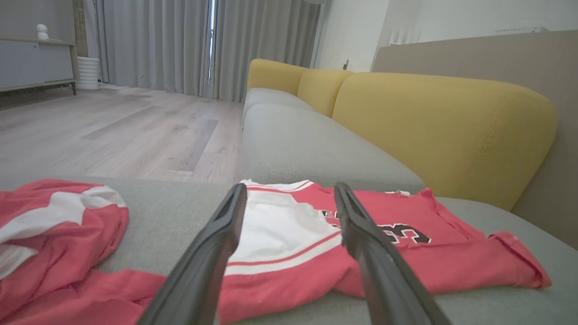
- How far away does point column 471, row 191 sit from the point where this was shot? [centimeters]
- It's roughly 66 cm from the lens.
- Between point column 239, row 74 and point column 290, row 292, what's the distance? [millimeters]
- Looks like 3544 mm.
